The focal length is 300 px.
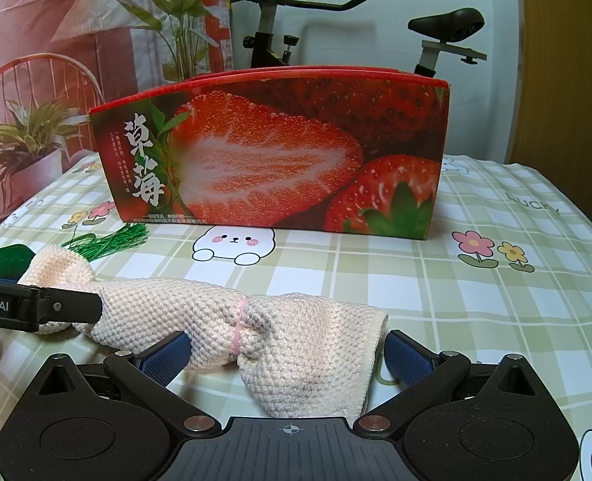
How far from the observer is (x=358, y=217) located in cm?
23.4

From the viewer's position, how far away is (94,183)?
1.335ft

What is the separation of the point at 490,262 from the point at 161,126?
0.290 m

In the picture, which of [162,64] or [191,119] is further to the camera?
[162,64]

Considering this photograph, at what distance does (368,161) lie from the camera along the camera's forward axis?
206 mm

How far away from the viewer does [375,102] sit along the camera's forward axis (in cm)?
18.0

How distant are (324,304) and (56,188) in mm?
561

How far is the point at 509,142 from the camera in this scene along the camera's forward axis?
518 mm

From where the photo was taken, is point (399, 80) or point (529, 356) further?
point (399, 80)

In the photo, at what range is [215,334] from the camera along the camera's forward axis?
139mm

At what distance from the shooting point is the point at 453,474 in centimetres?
3.5

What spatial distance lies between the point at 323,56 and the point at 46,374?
1.366 m

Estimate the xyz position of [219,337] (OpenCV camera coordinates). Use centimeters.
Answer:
(-3.8, 4.8, 13.9)

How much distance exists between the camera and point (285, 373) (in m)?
0.116

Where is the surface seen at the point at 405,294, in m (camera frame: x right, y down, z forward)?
(0.072, 0.035, 0.185)

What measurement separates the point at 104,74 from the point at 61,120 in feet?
0.519

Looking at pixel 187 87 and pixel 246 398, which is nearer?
pixel 246 398

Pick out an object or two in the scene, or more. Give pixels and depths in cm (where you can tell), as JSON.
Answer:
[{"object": "exercise bike", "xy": [445, 26]}, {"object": "red strawberry box", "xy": [282, 154], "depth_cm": 21.6}, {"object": "tablecloth", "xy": [481, 306], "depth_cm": 16.9}]
